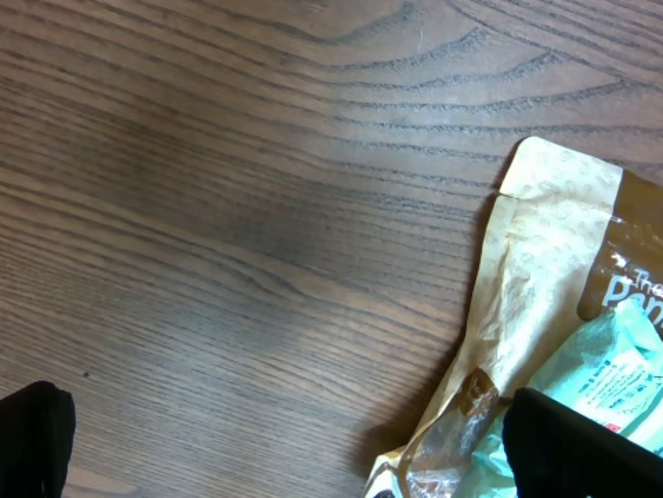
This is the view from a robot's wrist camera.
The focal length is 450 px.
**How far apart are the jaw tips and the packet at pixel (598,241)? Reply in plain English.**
I'd put it at 17.3 centimeters.

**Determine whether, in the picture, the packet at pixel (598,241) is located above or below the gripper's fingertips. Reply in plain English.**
In the picture, the packet at pixel (598,241) is above the gripper's fingertips.

